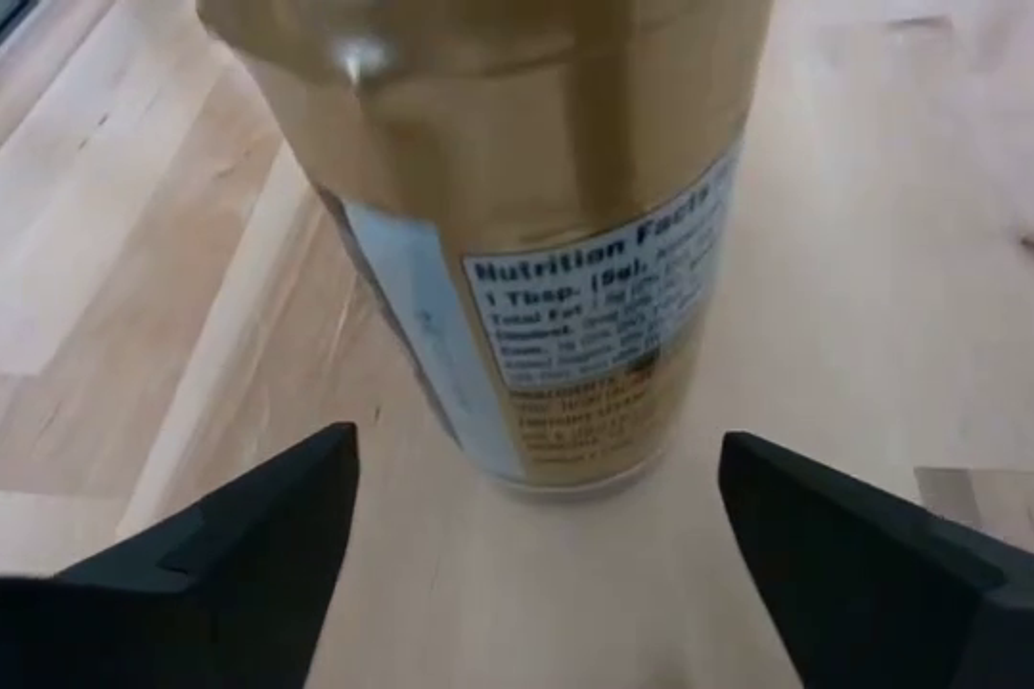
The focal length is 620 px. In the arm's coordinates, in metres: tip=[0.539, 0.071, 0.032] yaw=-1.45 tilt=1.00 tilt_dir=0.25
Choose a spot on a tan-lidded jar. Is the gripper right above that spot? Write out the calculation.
Tan-lidded jar: pixel (514, 127)
Spot straight below the gripper: (544, 456)
Error right in the picture ~ 0.004 m
Error up in the picture ~ 0.002 m
Picture right, in the arm's axes = (cos(yaw), sin(yaw)) = (cos(-1.45), sin(-1.45)) = (0.121, -0.993)
Picture up, in the arm's axes = (-sin(yaw), cos(yaw)) = (0.993, 0.121)
Move = error right * picture right + error up * picture up = 0.004 * (0.121, -0.993) + 0.002 * (0.993, 0.121) = (0.002, -0.004) m
New position = tip + move = (0.539, 0.071) + (0.002, -0.004) = (0.541, 0.067) m
Distance to move = sqrt(0.002**2 + (-0.004)**2) = 0.004 m
Lined up (within 0.02 m)? 0.004 < 0.02, so yes
